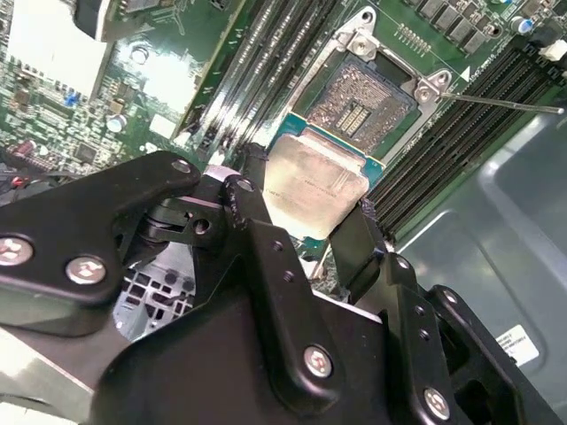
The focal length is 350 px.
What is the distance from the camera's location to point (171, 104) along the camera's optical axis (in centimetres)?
21.0

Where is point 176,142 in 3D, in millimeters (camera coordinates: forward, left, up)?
(224, 67, 44)

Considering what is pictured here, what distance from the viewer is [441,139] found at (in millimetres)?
217

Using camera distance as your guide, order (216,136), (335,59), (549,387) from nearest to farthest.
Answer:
(549,387) → (335,59) → (216,136)

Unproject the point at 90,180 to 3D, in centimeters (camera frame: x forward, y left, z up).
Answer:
(7.9, 4.3, 0.7)

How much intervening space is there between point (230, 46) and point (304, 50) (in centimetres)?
4.1

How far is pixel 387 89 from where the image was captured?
0.647 ft

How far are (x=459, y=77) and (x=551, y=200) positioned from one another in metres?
0.082

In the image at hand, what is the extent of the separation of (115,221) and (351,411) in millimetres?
60

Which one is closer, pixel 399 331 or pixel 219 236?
pixel 399 331

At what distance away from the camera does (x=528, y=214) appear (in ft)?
0.620

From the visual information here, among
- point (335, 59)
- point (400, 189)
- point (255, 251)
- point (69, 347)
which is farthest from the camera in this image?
point (400, 189)

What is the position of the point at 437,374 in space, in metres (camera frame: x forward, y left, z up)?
(0.075, -0.033, -0.035)

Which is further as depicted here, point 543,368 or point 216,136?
point 216,136

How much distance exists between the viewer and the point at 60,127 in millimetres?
219

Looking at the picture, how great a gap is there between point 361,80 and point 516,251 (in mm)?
123

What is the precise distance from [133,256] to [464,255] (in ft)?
0.623

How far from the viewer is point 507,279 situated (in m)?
0.179

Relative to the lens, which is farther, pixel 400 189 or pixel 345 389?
pixel 400 189

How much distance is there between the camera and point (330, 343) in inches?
2.61

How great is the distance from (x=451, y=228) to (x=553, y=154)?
0.069 metres

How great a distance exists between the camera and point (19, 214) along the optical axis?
0.062 m

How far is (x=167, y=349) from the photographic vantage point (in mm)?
58
